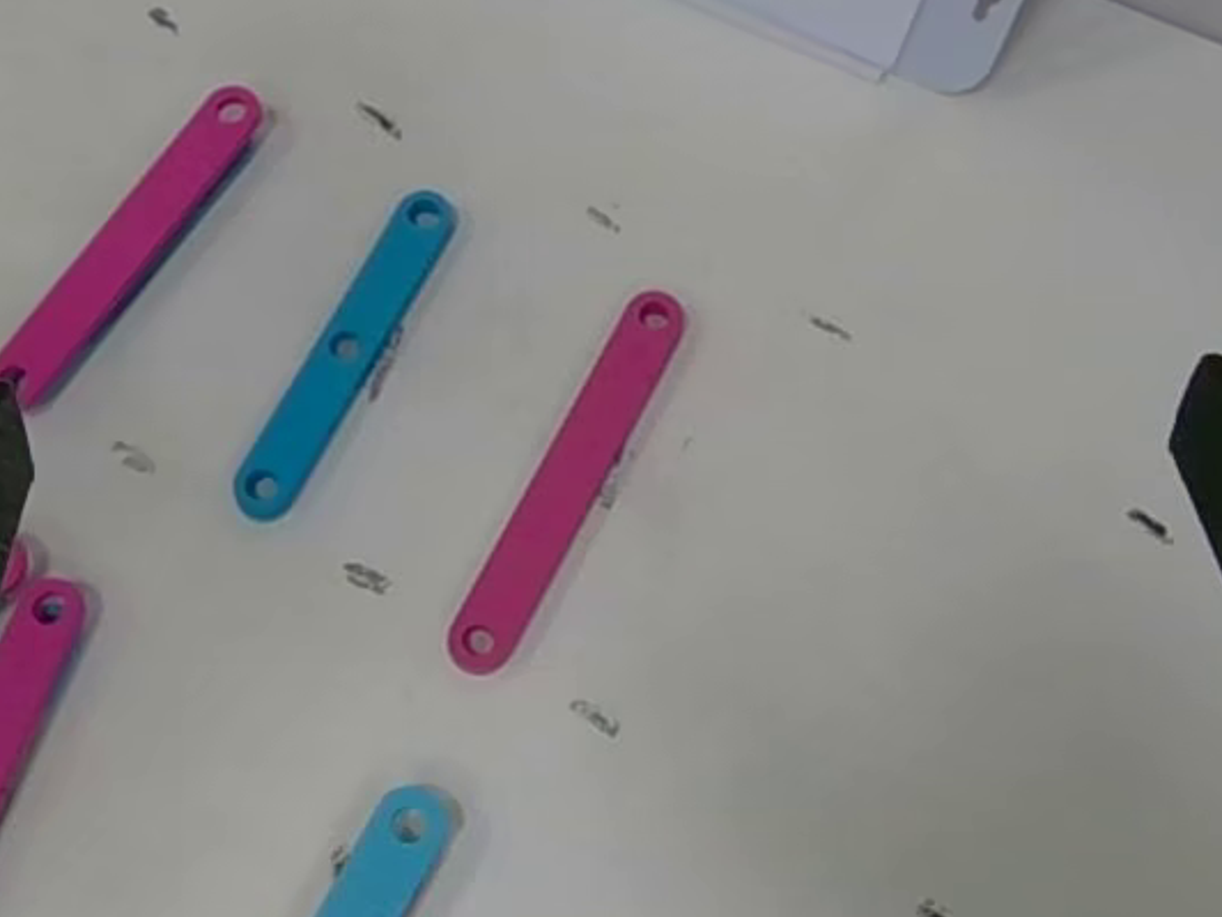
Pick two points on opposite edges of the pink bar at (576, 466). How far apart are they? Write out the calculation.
Real span ≈ 12.9 cm
Edge pixels: (465, 670), (669, 297)
Span in pixels = √((669 - 465)² + (670 - 297)²) = 425 px
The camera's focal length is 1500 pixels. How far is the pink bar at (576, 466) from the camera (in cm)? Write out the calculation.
Distance = focal length · real span / span in pixels = 1500 · 12.9 / 425 = 45.5 cm
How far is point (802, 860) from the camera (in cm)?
39.5
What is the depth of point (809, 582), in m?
0.423
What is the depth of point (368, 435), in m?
0.450
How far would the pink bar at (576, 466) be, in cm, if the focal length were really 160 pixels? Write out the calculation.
Distance = focal length · real span / span in pixels = 160 · 12.9 / 425 = 4.9 cm
